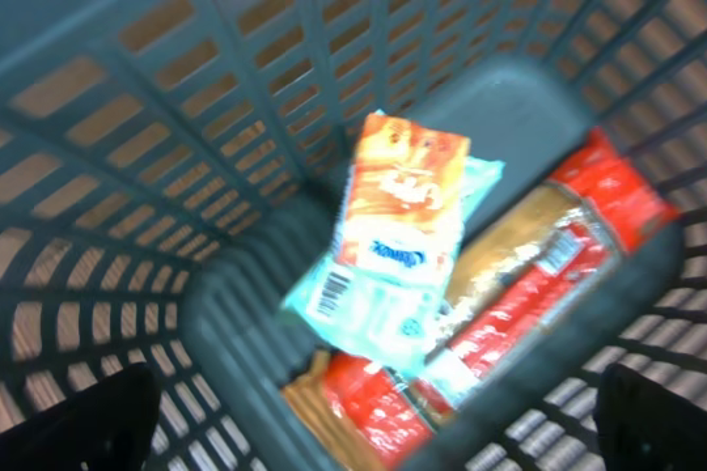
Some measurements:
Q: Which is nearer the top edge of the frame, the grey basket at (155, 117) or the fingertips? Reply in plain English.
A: The grey basket at (155, 117) is nearer the top of the frame than the fingertips.
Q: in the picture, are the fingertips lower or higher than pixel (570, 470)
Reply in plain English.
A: In the picture, the fingertips appear higher than pixel (570, 470).
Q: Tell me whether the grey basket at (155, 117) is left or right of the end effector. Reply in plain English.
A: Aligning the TCP with the grey basket requires a shift to the left.
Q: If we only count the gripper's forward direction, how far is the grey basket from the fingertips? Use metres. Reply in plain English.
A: The forward distance from the fingertips along the gripper's pointing direction to the grey basket is 0.100 metres.
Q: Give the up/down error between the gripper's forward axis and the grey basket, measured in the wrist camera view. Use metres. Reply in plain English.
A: The up/down move of the end effector in its own frame that lines it up with the grey basket is 0.041 metres up.
